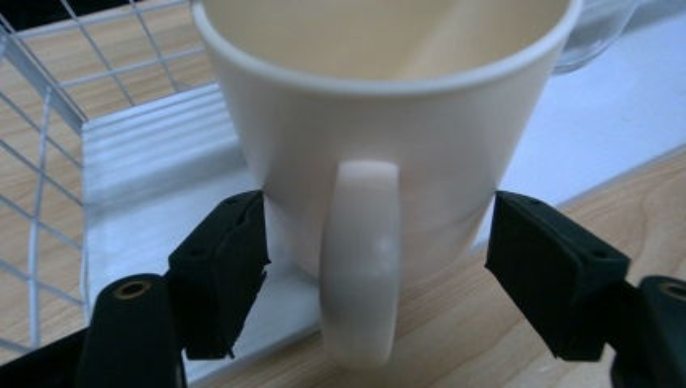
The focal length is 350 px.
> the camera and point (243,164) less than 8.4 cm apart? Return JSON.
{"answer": false}
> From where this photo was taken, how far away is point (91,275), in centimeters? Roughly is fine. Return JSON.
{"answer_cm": 14}
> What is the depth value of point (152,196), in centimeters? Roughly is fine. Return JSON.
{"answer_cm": 16}
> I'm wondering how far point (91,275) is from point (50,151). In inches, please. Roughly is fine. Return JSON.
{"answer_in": 4}
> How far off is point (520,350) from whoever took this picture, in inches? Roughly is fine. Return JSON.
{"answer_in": 5}
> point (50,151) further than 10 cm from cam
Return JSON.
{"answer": true}
